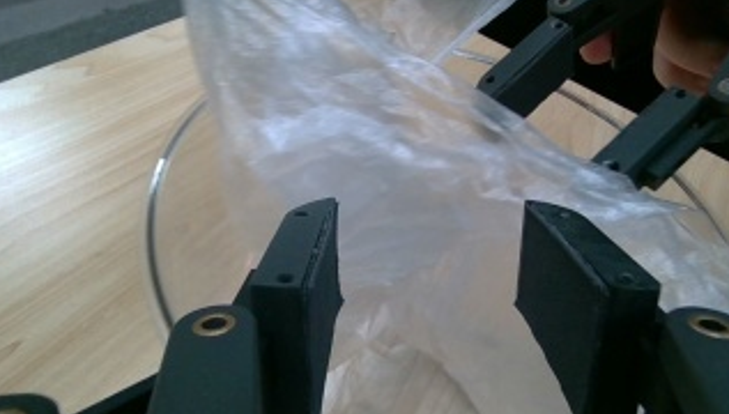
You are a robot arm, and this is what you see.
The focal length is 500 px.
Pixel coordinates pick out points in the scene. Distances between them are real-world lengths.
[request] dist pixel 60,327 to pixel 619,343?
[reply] 264 mm.
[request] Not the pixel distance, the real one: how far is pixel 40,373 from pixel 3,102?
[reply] 212 mm.
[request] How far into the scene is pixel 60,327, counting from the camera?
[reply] 252 mm.
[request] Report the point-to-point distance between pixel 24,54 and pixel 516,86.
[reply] 1638 mm.
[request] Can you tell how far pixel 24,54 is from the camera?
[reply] 1408 mm.
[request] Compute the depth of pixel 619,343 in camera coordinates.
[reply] 72 mm.
